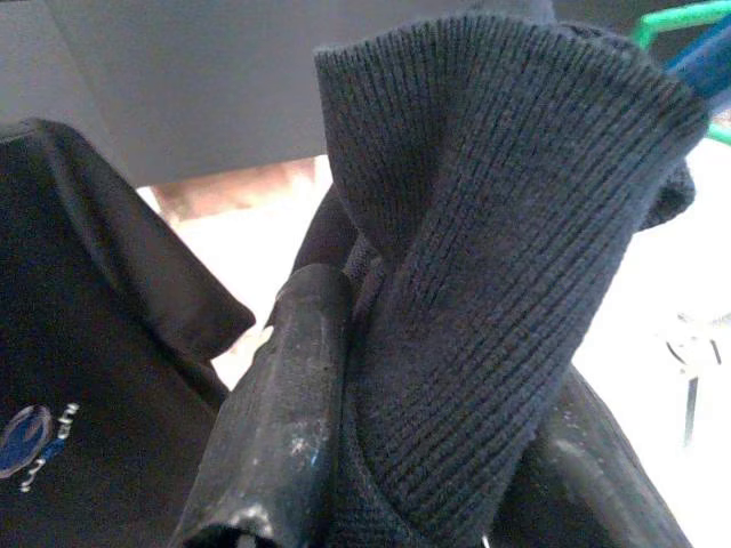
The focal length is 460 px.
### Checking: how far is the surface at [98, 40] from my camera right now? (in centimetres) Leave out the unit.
56.6

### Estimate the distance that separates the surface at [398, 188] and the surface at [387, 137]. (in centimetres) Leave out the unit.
0.8

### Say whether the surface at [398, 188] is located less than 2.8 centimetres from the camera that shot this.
No.

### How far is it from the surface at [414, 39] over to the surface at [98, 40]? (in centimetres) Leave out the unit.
66.7

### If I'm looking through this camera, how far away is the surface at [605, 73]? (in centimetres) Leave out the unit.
5.2

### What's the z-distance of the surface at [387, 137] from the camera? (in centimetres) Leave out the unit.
6.4

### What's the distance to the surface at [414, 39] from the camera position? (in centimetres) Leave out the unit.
5.8

